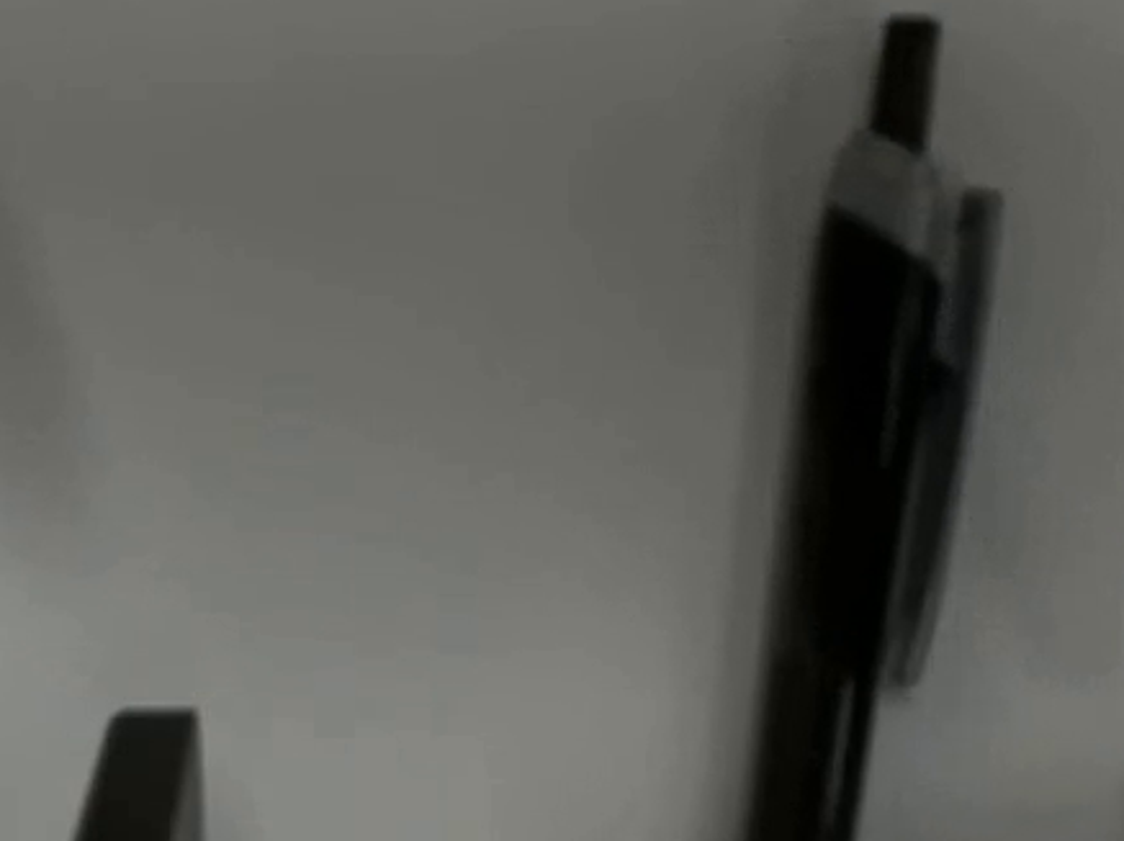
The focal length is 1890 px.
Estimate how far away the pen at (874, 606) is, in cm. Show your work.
True size ~ 1.5 cm
Opposite edges: (774, 592), (931, 615)
Size in pixels = sqrt((931 - 774)**2 + (615 - 592)**2) = 159 px
Depth = focal length * true size / size in pixels = 1890 * 1.5 / 159 = 17.8 cm
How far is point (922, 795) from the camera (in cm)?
18.7
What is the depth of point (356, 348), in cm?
17.8
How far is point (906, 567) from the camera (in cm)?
17.5
